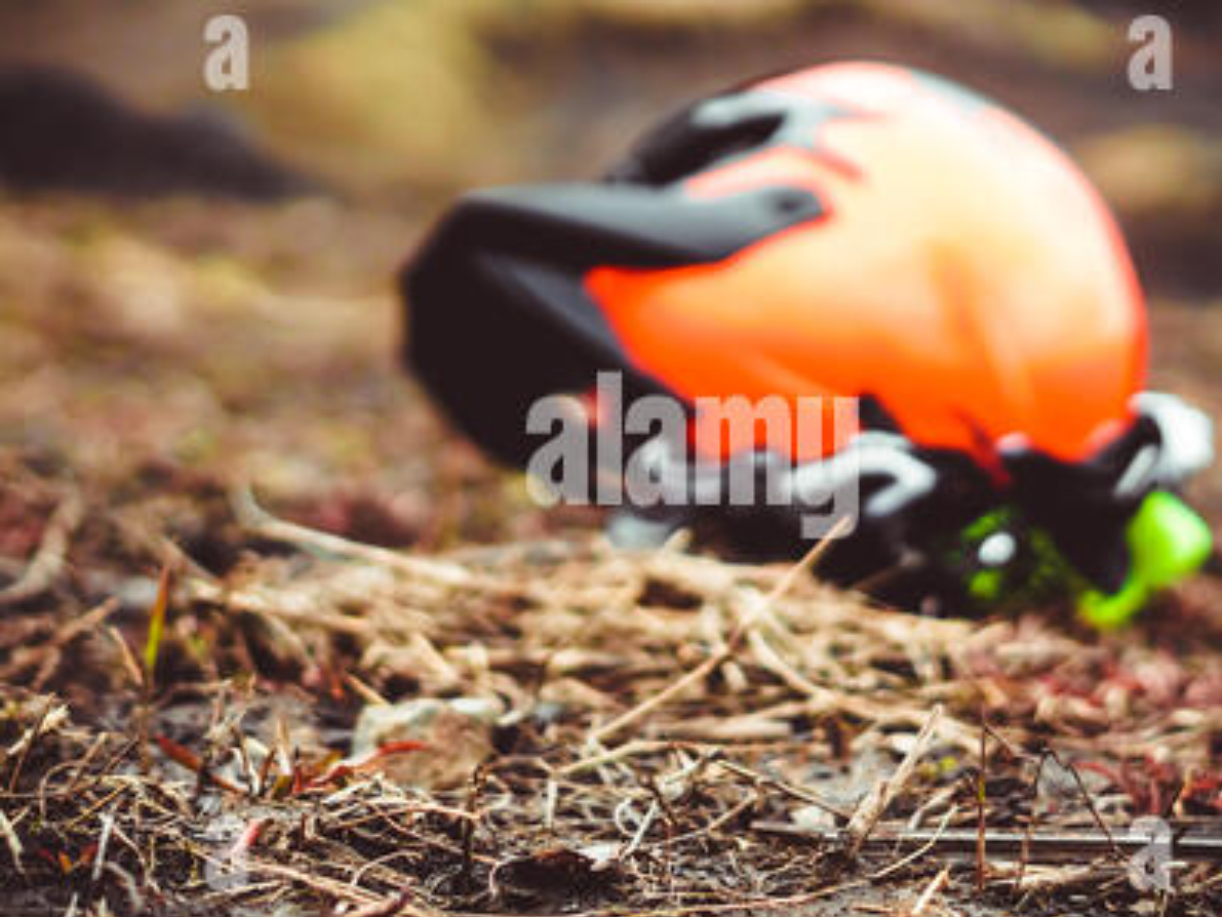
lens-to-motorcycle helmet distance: 65 cm.
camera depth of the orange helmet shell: 65 cm.
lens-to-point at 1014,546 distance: 64 cm.
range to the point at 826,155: 68 cm.
